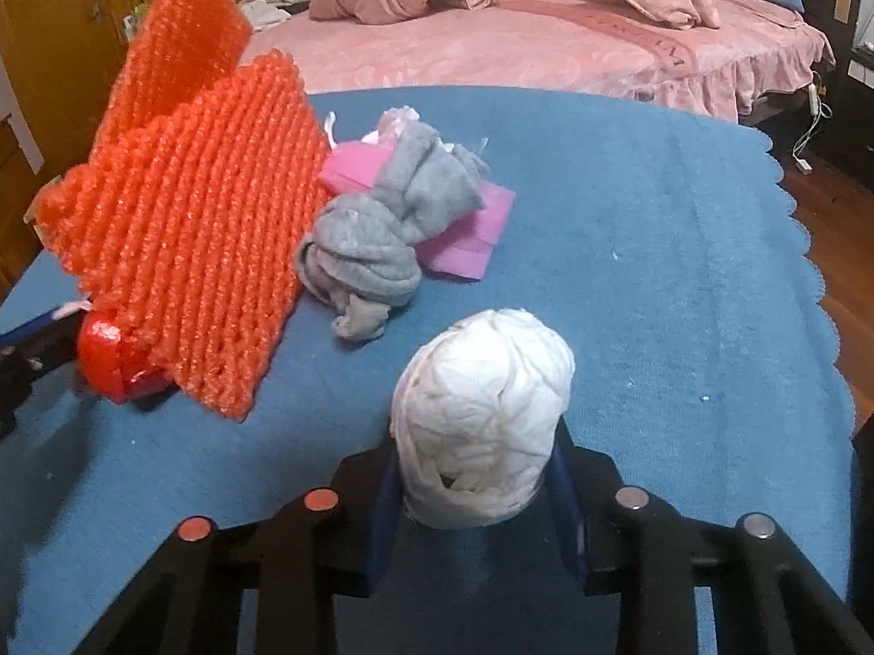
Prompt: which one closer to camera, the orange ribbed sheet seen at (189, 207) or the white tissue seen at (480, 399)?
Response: white tissue

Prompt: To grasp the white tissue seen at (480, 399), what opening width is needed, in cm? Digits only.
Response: 4.0

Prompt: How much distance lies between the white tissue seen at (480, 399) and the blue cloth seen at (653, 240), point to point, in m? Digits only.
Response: 0.135

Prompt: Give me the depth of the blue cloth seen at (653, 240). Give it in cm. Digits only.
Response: 19.0

